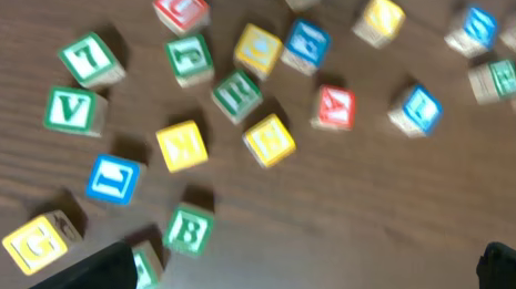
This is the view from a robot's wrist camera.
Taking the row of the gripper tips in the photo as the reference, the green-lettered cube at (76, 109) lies above it.
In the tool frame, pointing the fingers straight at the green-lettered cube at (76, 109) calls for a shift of 163mm left and 23mm down.
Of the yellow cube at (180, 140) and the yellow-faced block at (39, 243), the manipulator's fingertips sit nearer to the yellow cube.
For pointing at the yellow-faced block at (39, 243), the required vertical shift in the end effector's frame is down.
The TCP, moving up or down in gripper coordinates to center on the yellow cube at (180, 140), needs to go 49mm down.
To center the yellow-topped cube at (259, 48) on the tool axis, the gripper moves 36mm left and 8mm up.
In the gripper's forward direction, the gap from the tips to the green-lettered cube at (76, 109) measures 167mm.
